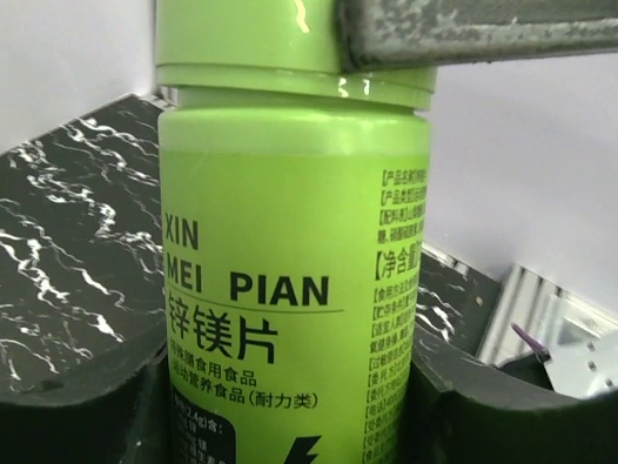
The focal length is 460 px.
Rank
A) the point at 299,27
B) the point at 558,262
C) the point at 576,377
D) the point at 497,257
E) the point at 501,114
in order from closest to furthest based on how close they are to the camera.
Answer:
the point at 299,27 < the point at 576,377 < the point at 501,114 < the point at 558,262 < the point at 497,257

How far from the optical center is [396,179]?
0.231 ft

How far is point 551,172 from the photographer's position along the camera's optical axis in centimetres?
63.1

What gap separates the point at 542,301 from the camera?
697mm

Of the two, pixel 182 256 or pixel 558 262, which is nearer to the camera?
pixel 182 256

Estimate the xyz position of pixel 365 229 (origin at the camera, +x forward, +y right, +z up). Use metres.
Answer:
(0.069, 0.008, 0.000)

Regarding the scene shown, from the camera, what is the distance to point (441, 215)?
2.477 ft

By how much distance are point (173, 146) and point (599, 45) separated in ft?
0.204

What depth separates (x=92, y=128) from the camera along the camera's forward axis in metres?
0.768

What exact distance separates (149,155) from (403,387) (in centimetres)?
73.3

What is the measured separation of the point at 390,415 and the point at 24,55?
2.467ft

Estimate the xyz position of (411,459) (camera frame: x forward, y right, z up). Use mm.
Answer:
(96, 22, -48)

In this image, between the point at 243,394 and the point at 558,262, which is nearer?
the point at 243,394

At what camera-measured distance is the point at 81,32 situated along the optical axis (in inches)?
27.64

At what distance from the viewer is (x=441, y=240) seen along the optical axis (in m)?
0.768

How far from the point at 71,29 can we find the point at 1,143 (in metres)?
0.202

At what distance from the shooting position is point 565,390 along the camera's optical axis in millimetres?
400

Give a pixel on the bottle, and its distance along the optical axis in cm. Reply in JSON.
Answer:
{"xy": [294, 313], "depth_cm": 6.9}
